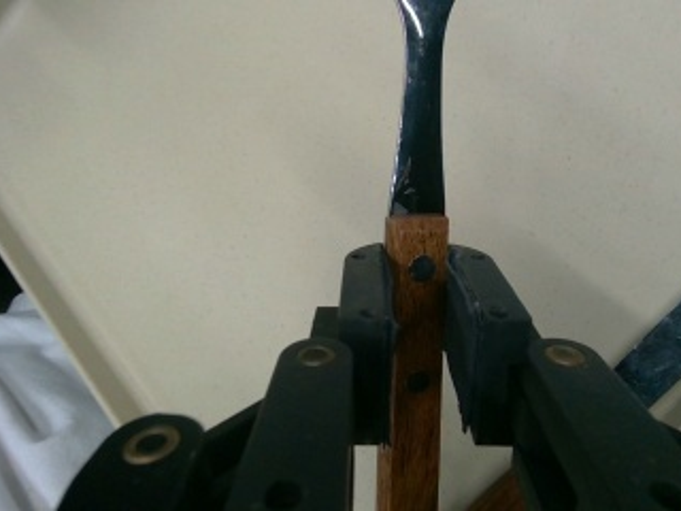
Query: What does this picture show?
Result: A black gripper is holding a metal utensil by its wooden handle above a cream-coloured surface.
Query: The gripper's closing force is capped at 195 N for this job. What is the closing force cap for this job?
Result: The closing force is capped at 195 N.
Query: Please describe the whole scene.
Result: Two black gripper jaws are closed around a brown wooden handle with dark rivets, and a shiny metal shaft extends from it out of the top of the view. Behind it is a pale cream surface with a raised edge at the left, and some whitish cloth lies beyond that edge. At the lower right, part of a dark, flat piece and some brown wood can be seen partly behind the gripper.
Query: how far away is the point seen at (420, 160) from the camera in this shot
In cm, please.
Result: 8.7 cm.
